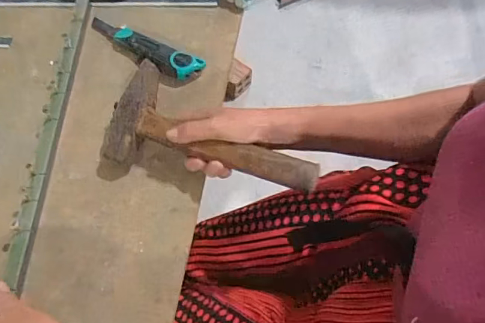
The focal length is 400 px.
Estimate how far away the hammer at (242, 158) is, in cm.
45.0
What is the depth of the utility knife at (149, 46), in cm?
54.4
